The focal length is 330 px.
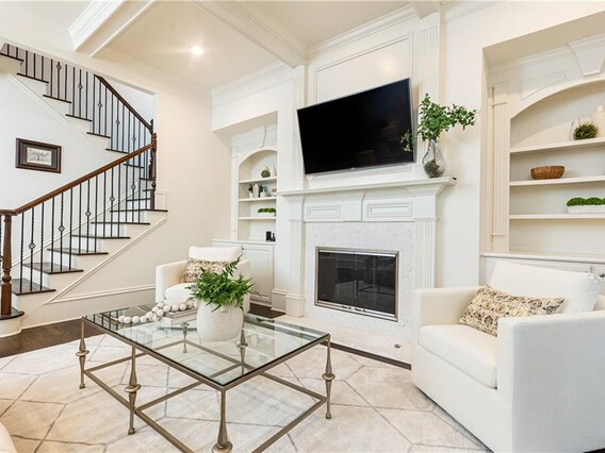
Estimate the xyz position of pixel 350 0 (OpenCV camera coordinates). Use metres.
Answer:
(0.44, -2.05, 2.94)

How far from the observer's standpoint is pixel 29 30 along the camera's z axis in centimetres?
324

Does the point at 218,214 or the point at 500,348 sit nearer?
the point at 500,348

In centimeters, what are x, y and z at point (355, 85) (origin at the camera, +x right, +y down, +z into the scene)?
(56, -149, 343)

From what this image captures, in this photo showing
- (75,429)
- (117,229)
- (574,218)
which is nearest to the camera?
(75,429)

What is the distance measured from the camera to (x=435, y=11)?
284 cm

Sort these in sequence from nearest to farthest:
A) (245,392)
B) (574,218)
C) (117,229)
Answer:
(245,392), (574,218), (117,229)

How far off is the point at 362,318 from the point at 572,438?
1998mm

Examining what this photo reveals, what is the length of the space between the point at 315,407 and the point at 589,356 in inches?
51.9

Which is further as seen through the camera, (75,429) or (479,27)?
(479,27)

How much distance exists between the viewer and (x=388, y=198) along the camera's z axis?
10.3 ft

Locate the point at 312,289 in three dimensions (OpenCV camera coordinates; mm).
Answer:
(119, 726, 3742)

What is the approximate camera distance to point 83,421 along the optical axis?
1765 mm

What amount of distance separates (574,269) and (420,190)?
4.13 feet

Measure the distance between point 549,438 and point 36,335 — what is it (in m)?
3.86

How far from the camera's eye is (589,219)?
2.58 metres

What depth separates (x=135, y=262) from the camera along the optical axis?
13.3 feet

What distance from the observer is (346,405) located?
6.20 ft

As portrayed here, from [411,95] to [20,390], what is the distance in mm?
3635

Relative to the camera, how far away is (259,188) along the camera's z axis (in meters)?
4.91

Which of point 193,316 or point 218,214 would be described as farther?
point 218,214

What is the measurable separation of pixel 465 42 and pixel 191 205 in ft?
12.3

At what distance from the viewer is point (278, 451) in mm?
1530
